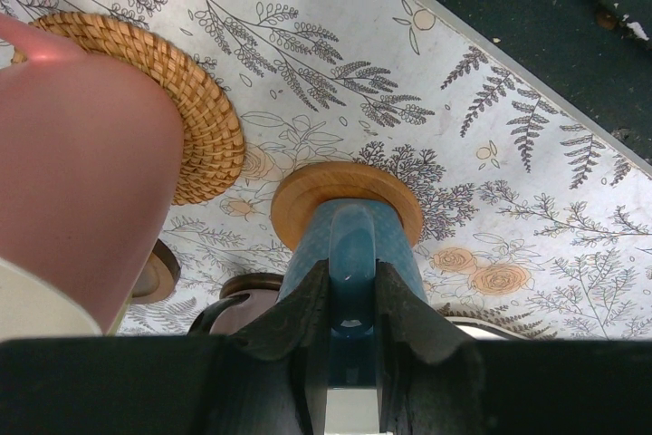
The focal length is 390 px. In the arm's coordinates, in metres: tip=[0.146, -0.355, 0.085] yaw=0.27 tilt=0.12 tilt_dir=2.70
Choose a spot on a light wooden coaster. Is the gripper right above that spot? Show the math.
Light wooden coaster: at (346, 191)
Spot straight below the gripper: (358, 270)
Offset right in the picture ≈ -0.013 m
Offset up in the picture ≈ -0.021 m (measured in the arm's xy plane; from this camera angle, the point appears above the landing spot)
Picture right, in the arm's axes = (cos(yaw), sin(yaw)) = (cos(0.27), sin(0.27)) = (0.964, 0.267)
Picture up, in the arm's axes = (-sin(yaw), cos(yaw)) = (-0.267, 0.964)
Move = offset right × picture right + offset up × picture up = -0.013 × (0.964, 0.267) + (-0.021) × (-0.267, 0.964) = (-0.007, -0.024) m
Goal = tip + move = (0.146, -0.355) + (-0.007, -0.024) = (0.139, -0.379) m
Distance to move = √((-0.007)² + (-0.024)²) = 0.025 m
Lined up (within 0.02 m)? 0.025 ≥ 0.02, so no
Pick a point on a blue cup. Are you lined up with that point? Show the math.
Blue cup: at (349, 241)
Spot straight below the gripper: (358, 270)
Offset right in the picture ≈ -0.003 m
Offset up in the picture ≈ 0.019 m
Picture right, in the arm's axes = (cos(yaw), sin(yaw)) = (cos(0.27), sin(0.27)) = (0.964, 0.267)
Picture up, in the arm's axes = (-sin(yaw), cos(yaw)) = (-0.267, 0.964)
Move = offset right × picture right + offset up × picture up = -0.003 × (0.964, 0.267) + 0.019 × (-0.267, 0.964) = (-0.008, 0.018) m
Goal = tip + move = (0.146, -0.355) + (-0.008, 0.018) = (0.138, -0.337) m
Distance to move = √((-0.008)² + 0.018²) = 0.01970 m
Lined up (within 0.02 m)? 0.01970 < 0.02, so yes
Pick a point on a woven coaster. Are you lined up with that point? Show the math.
Woven coaster: at (200, 118)
Spot straight below the gripper: (358, 270)
Offset right in the picture ≈ -0.082 m
Offset up in the picture ≈ 0.023 m
Picture right, in the arm's axes = (cos(yaw), sin(yaw)) = (cos(0.27), sin(0.27)) = (0.964, 0.267)
Picture up, in the arm's axes = (-sin(yaw), cos(yaw)) = (-0.267, 0.964)
Move = offset right × picture right + offset up × picture up = -0.082 × (0.964, 0.267) + 0.023 × (-0.267, 0.964) = (-0.085, 0.000) m
Goal = tip + move = (0.146, -0.355) + (-0.085, 0.000) = (0.061, -0.355) m
Distance to move = √((-0.085)² + 0.000²) = 0.085 m
Lined up (within 0.02 m)? 0.085 ≥ 0.02, so no
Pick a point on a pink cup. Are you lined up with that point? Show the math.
Pink cup: at (60, 181)
Spot straight below the gripper: (358, 270)
Offset right in the picture ≈ -0.087 m
Offset up in the picture ≈ 0.047 m
Picture right, in the arm's axes = (cos(yaw), sin(yaw)) = (cos(0.27), sin(0.27)) = (0.964, 0.267)
Picture up, in the arm's axes = (-sin(yaw), cos(yaw)) = (-0.267, 0.964)
Move = offset right × picture right + offset up × picture up = -0.087 × (0.964, 0.267) + 0.047 × (-0.267, 0.964) = (-0.096, 0.022) m
Goal = tip + move = (0.146, -0.355) + (-0.096, 0.022) = (0.050, -0.333) m
Distance to move = √((-0.096)² + 0.022²) = 0.098 m
Lined up (within 0.02 m)? 0.098 ≥ 0.02, so no
